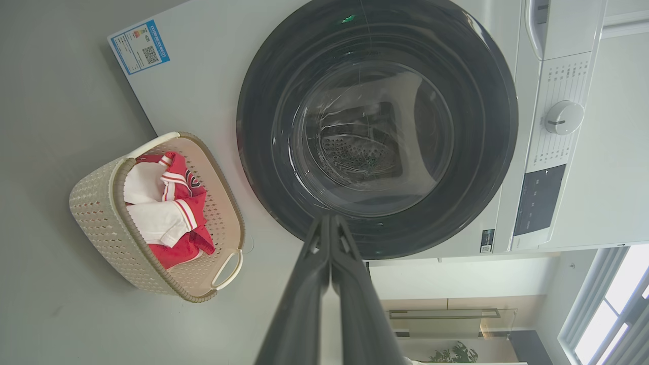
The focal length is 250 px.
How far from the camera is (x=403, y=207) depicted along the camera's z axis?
41.1 centimetres

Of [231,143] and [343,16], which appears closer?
[343,16]

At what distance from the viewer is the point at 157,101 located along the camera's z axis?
1.355 feet

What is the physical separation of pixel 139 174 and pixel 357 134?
33.2 centimetres

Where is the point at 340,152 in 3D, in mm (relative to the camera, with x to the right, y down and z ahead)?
(28, -38, 413)

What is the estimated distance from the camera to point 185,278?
0.406 m

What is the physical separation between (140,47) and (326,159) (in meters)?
0.345

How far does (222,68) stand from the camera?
0.363 m

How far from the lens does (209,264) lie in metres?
0.427

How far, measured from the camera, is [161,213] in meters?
0.375

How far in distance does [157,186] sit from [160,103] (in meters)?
0.145

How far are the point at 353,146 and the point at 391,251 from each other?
0.620 ft

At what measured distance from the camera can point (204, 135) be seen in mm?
427

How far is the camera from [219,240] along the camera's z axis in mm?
456

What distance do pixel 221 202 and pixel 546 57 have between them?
19.55 inches

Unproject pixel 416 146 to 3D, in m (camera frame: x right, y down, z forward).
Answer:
(0.138, -0.043, 0.373)

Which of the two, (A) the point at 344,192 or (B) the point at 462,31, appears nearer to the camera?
(B) the point at 462,31

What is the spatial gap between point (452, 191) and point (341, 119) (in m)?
0.198

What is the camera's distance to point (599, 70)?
25.2 centimetres

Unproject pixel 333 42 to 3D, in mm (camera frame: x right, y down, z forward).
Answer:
(12, -168, 313)
